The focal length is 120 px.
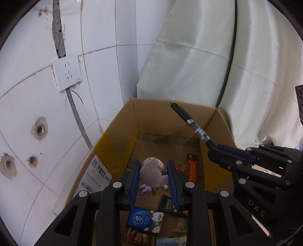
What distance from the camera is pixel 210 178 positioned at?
23.6 cm

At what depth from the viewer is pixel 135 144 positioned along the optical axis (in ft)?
1.301

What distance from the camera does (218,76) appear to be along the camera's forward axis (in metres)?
0.251

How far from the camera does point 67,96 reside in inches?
9.85

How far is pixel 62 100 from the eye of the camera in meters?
0.238

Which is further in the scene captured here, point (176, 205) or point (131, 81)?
point (131, 81)

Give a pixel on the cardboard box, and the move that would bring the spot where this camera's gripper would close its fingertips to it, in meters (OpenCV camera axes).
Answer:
(121, 120), offset (-0.076, -0.061, 0.140)

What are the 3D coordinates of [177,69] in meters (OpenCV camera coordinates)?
(0.055, -0.146, 0.241)

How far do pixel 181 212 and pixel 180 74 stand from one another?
327 mm

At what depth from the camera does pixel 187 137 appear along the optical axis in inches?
14.41

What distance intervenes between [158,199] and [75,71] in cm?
41.4

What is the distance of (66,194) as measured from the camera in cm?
26.1

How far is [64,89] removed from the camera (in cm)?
23.3

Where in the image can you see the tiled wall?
(28,105)

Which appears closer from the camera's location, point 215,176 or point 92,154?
point 92,154

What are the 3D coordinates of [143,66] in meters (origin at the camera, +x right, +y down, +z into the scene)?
(-0.034, -0.227, 0.357)

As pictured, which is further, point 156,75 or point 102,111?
point 102,111

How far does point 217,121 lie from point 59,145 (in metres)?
0.439

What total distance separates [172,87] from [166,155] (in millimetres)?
206
